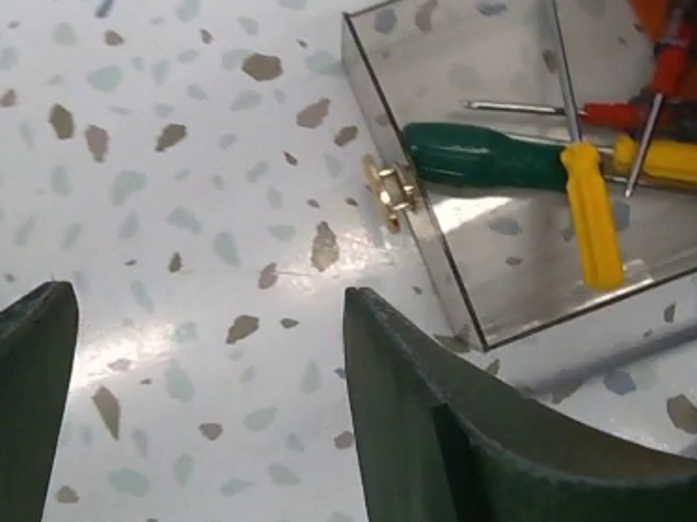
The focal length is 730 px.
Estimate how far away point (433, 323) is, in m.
0.36
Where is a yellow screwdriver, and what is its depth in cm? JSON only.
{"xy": [591, 220], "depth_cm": 31.8}
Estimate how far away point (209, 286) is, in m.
0.37
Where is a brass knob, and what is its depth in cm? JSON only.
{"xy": [390, 189], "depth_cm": 34.0}
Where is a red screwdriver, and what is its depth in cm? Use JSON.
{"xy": [669, 62], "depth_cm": 34.6}
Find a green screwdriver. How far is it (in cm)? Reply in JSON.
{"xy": [479, 157], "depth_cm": 34.4}
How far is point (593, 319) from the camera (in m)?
0.36
